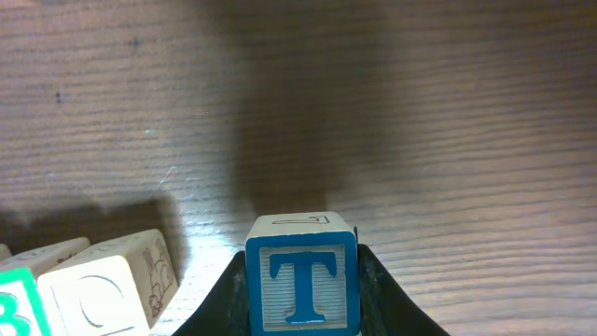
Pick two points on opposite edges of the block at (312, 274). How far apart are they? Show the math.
Physical size: about 2.9 cm
Edge pixels: (248, 278), (357, 272)
Apparent size = sqrt((357 - 248)^2 + (278 - 272)^2) = 109 px
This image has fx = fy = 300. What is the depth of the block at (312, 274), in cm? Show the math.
Depth = focal length * physical size / apparent size = 300 * 2.9 / 109 = 8.0 cm
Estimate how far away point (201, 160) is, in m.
0.125
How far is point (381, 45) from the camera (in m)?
0.125
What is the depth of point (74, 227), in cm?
12.6
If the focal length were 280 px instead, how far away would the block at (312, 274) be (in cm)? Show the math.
Depth = focal length * physical size / apparent size = 280 * 2.9 / 109 = 7.4 cm
